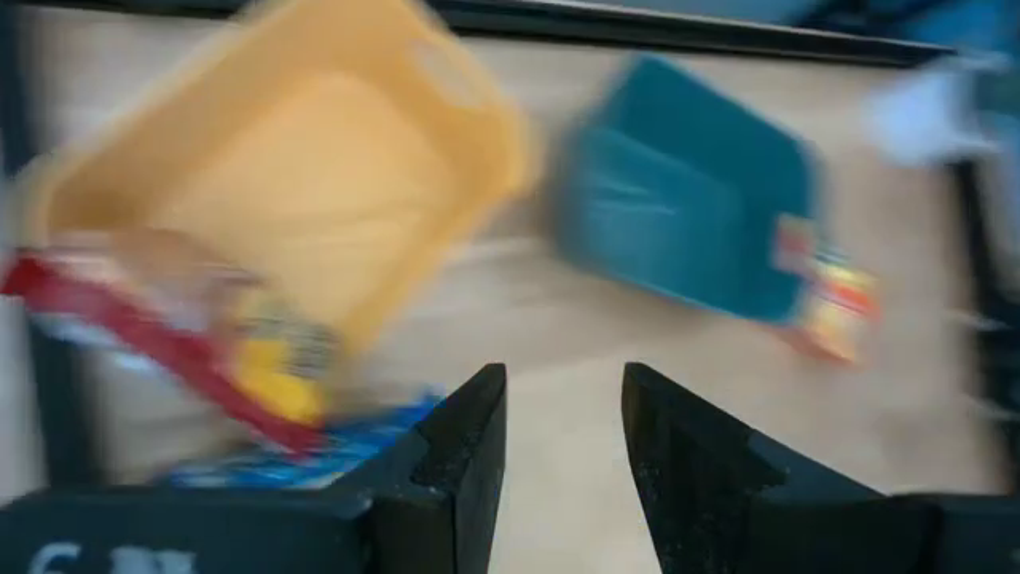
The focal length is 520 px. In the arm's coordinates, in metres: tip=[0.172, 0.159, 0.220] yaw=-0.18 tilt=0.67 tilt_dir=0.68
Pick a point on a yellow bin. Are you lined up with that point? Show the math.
Yellow bin: at (303, 176)
Spot straight below the gripper: (356, 372)
Offset right in the picture ≈ -0.037 m
Offset up in the picture ≈ 0.117 m
Picture right, in the arm's axes = (cos(yaw), sin(yaw)) = (cos(-0.18), sin(-0.18)) = (0.984, -0.179)
Picture up, in the arm's axes = (-sin(yaw), cos(yaw)) = (0.179, 0.984)
Move = offset right × picture right + offset up × picture up = -0.037 × (0.984, -0.179) + 0.117 × (0.179, 0.984) = (-0.015, 0.122) m
Goal = tip + move = (0.172, 0.159) + (-0.015, 0.122) = (0.157, 0.281) m
Length of the move = √((-0.015)² + 0.122²) = 0.123 m
Lined up (within 0.02 m)? 0.123 ≥ 0.02, so no
